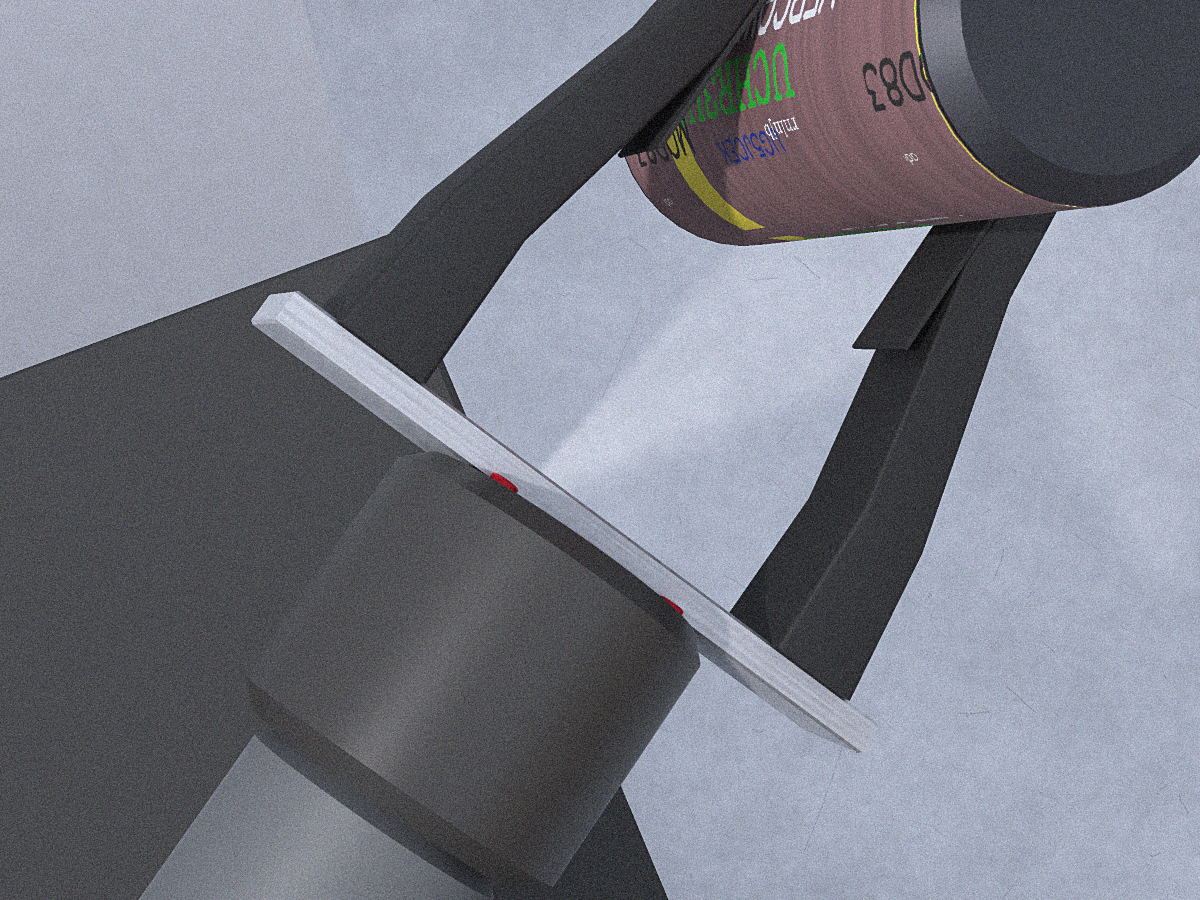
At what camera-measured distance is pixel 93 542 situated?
0.485 meters

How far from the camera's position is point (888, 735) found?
1186mm

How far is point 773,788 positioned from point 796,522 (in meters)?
0.843

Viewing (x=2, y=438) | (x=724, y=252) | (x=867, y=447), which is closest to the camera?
(x=867, y=447)

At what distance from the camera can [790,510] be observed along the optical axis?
1235mm

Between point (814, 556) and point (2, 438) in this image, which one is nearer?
point (814, 556)

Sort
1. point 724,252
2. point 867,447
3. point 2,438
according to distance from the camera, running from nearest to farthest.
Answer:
point 867,447 < point 2,438 < point 724,252

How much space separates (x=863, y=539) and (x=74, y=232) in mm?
453

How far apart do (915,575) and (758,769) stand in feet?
0.497

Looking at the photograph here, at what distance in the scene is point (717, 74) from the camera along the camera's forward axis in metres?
0.347

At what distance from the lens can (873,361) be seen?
0.358 meters

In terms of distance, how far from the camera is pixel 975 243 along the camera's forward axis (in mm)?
342

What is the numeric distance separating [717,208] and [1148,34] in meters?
0.107

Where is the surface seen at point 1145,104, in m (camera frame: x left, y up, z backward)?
(-0.076, 0.048, -0.286)

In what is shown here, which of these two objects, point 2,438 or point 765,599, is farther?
point 2,438

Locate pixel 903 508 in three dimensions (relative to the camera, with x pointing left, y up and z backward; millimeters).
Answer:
(-50, -10, -339)

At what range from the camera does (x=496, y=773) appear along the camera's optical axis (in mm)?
299

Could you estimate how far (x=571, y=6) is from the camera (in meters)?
1.360

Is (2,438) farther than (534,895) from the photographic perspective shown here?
Yes

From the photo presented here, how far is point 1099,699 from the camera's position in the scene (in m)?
1.192

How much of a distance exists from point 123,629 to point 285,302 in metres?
0.194

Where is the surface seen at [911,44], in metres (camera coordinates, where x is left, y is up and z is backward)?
(-0.043, 0.056, -0.281)

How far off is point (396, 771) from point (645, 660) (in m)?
0.041
